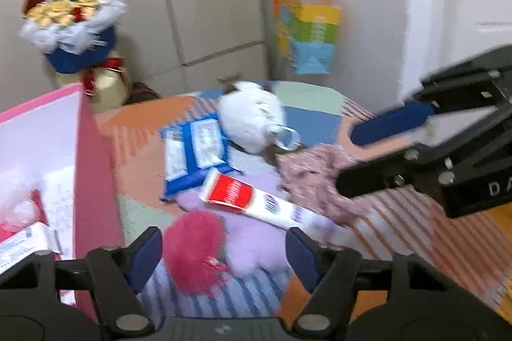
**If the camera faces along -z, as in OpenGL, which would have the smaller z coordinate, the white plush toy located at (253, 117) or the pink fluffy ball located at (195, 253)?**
the white plush toy

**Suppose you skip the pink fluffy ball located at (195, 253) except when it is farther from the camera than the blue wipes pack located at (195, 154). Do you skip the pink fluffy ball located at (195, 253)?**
yes

